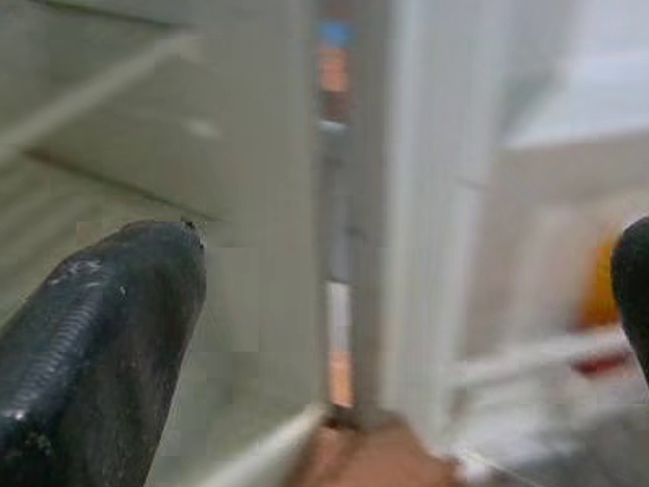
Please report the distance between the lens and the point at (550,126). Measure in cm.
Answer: 41.6 cm
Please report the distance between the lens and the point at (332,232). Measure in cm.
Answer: 52.2 cm
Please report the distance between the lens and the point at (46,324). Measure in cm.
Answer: 6.8 cm
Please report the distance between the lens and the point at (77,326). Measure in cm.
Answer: 6.8 cm
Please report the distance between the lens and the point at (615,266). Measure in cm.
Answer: 10.3 cm
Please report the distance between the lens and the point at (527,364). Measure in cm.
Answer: 55.2 cm
